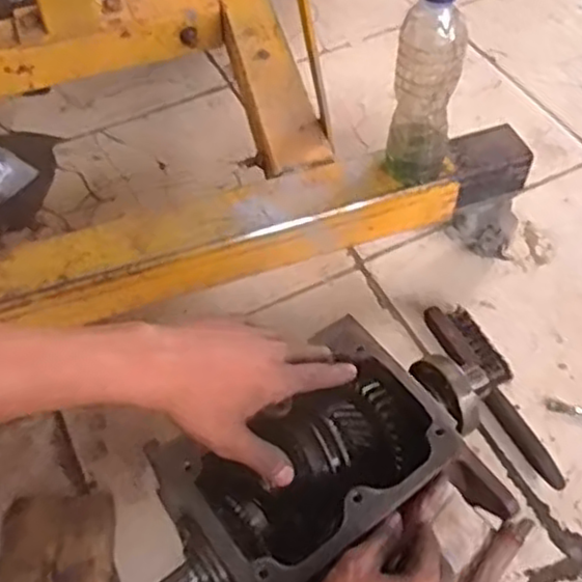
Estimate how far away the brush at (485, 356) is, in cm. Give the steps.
Opposite edges: (428, 307), (565, 487)
Physical span across the view ≈ 24.9 cm
Apparent span = √((565 − 428)² + (487 − 307)²) = 226 px
Focal length ≈ 720 px
Distance = focal length × physical span ÷ apparent span = 720 × 24.9 ÷ 226 = 79.3 cm
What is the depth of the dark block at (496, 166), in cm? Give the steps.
Opposite edges: (454, 173), (532, 153)
Physical span across the view ≈ 9.6 cm
Apparent span = √((532 − 454)² + (173 − 153)²) = 81 px
Distance = focal length × physical span ÷ apparent span = 720 × 9.6 ÷ 81 = 85.3 cm
